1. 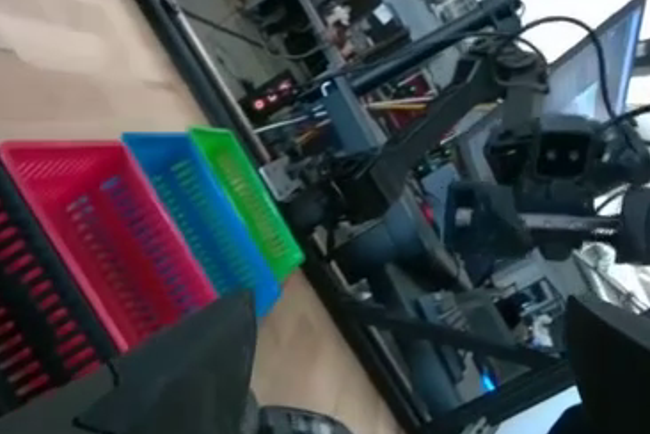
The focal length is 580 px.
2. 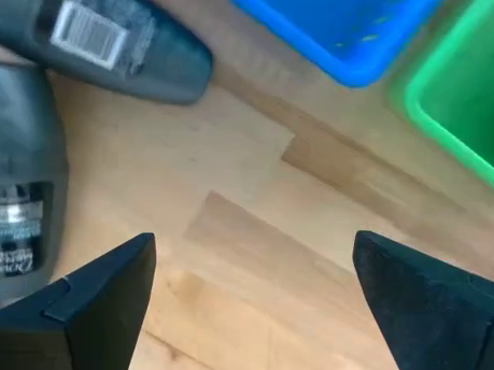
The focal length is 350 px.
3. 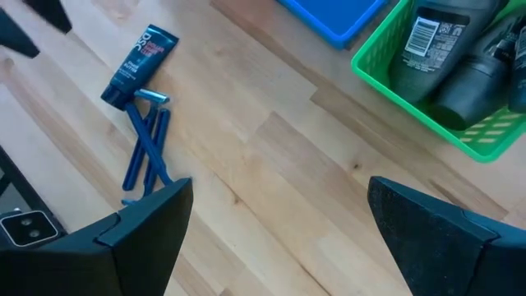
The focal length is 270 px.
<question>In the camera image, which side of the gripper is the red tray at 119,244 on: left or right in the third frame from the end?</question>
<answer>left</answer>
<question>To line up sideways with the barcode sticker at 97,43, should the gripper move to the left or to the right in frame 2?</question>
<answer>left</answer>
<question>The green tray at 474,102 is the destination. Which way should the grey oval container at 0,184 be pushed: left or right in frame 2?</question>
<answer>right</answer>
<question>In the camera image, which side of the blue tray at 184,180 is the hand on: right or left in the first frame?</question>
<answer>right</answer>
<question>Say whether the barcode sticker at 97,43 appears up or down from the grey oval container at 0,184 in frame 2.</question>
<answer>up</answer>
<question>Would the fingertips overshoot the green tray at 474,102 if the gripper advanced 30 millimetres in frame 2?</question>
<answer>no</answer>
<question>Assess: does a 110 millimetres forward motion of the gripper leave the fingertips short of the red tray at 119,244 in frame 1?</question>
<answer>yes</answer>
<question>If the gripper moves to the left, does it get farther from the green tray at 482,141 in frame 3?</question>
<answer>yes</answer>
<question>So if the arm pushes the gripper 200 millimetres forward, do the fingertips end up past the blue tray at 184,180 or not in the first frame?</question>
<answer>no</answer>
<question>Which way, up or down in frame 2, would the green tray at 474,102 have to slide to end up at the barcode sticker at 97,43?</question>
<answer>up</answer>
